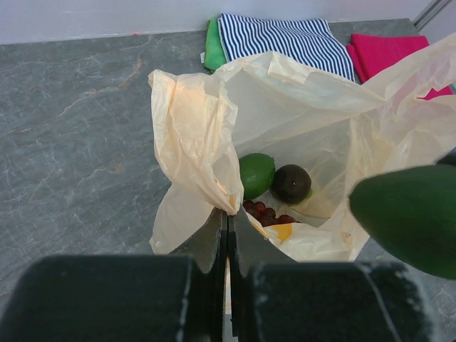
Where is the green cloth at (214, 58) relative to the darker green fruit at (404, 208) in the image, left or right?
left
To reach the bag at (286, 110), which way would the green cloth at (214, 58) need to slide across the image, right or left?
right
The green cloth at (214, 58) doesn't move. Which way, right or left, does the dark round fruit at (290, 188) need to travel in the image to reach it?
left
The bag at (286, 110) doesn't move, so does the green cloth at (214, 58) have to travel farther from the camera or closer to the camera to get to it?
closer
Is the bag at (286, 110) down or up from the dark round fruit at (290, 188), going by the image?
up
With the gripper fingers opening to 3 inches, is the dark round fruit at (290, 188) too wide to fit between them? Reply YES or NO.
NO
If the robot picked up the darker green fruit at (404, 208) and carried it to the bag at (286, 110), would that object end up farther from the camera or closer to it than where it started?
farther
